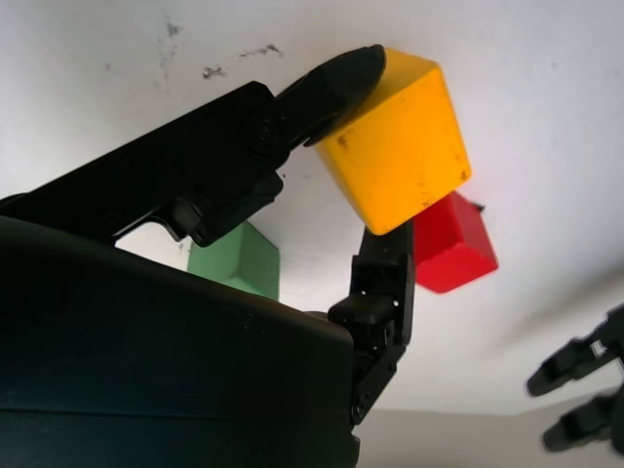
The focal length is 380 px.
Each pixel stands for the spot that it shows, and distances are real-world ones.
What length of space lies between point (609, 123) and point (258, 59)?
194mm

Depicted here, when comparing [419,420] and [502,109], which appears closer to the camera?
[502,109]

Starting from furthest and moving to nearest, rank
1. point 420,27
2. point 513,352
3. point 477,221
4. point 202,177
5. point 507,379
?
point 507,379 > point 513,352 > point 477,221 > point 420,27 > point 202,177

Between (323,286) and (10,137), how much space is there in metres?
0.257

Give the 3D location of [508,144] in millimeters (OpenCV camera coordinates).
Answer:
(110, -53, 223)

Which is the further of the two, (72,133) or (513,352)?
(513,352)

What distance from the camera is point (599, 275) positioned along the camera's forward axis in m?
0.355

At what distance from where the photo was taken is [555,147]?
0.225 meters

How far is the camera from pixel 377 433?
1.001 metres

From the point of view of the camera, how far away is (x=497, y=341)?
0.504 m

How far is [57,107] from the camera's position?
19.7 cm

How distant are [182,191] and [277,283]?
220mm

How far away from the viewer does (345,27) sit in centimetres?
16.7

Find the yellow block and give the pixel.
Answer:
(395,155)

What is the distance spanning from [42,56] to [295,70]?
116mm

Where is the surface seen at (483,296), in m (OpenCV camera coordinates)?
(0.167, 0.063, 0.392)

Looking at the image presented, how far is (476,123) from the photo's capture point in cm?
21.0

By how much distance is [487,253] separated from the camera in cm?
23.8
